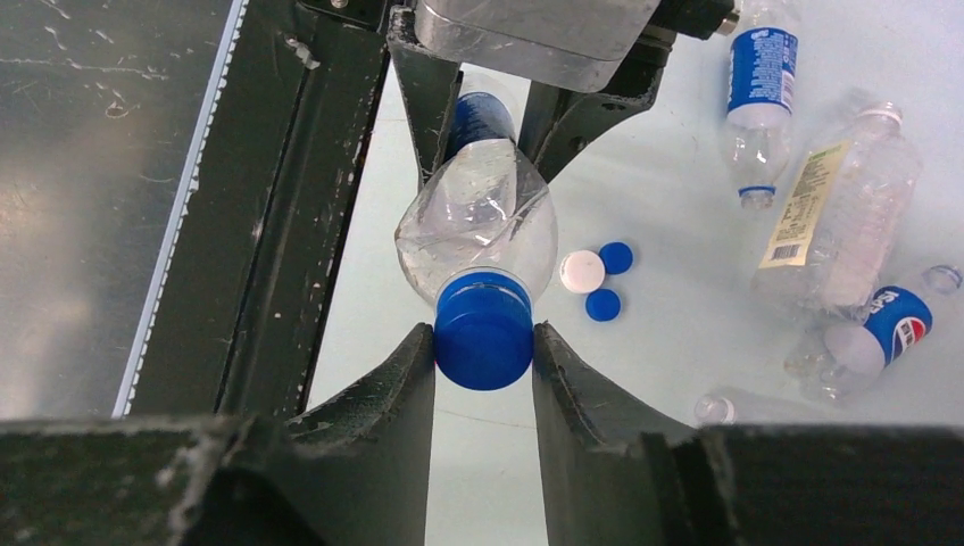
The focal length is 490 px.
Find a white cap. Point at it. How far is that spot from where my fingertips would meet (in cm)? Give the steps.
Where the fingertips would meet: at (483, 332), depth: about 14.9 cm
White cap: at (580, 270), depth: about 44.4 cm
Forward = object depth - fingertip depth = 44.4 - 14.9 = 29.5 cm
Right of the fingertips: about 8.6 cm
Down from the fingertips: about -2.1 cm
Total distance = sqrt(forward^2 + right^2 + down^2) = sqrt(29.5^2 + 8.6^2 + (-2.1)^2) = 30.8 cm
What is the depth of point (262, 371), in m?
0.39
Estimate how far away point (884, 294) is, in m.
0.48
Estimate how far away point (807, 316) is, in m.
0.48
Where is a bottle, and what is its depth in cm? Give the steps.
Position in the image: (764, 42)
Edges: (729, 101), (792, 106)
Size in the image = sqrt((792 - 729)^2 + (106 - 101)^2) = 63 px
Physical size: about 5.7 cm
Depth = focal length * physical size / size in the image = 490 * 5.7 / 63 = 44.3 cm
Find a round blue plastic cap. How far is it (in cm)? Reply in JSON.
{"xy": [614, 253], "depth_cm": 45.2}
